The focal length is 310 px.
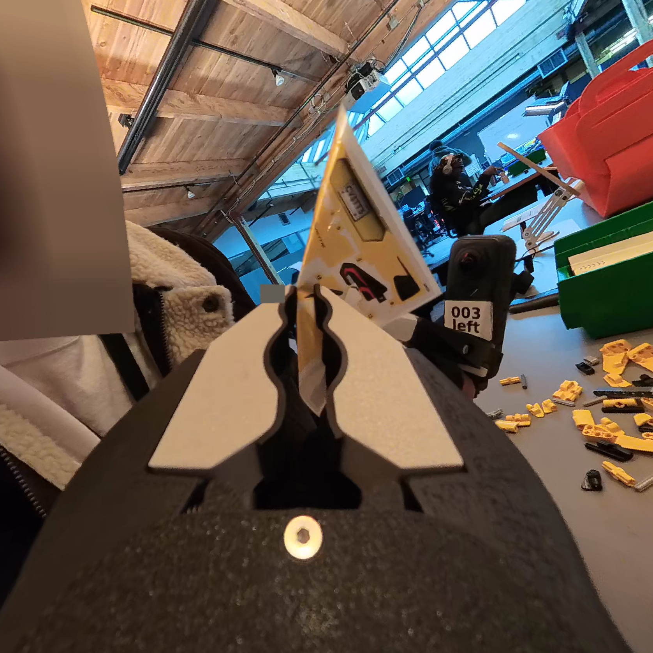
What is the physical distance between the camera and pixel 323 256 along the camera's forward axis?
0.14m

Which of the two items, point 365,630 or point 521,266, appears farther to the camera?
point 521,266

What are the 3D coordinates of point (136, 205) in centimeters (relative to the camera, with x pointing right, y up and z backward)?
(-285.5, 181.0, -449.5)

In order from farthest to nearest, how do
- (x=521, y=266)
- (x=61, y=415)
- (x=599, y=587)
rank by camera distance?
(x=521, y=266) → (x=599, y=587) → (x=61, y=415)

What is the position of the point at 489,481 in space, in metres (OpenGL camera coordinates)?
(0.031, -0.030, -0.064)

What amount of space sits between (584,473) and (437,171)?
312.7 cm

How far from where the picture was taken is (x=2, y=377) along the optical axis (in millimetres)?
183

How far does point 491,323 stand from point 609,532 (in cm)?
18.2

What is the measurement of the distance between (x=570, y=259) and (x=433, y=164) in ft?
9.62

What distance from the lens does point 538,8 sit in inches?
188.71

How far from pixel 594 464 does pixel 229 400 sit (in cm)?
36.8

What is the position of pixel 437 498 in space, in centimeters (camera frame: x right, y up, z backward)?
(2.0, -3.2, -6.0)

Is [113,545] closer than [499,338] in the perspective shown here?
Yes

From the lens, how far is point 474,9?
4.84 metres

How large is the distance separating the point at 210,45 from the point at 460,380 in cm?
419.6

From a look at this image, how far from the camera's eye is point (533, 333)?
556 mm

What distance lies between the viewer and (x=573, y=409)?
37.1 centimetres

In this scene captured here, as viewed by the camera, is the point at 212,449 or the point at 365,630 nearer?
the point at 365,630

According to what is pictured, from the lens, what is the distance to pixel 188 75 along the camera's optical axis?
3246mm

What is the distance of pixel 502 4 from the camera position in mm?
4876

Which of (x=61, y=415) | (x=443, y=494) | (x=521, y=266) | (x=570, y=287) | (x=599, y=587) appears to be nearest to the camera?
(x=443, y=494)

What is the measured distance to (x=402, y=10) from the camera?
4.01 meters

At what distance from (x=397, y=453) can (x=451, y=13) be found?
7007 mm
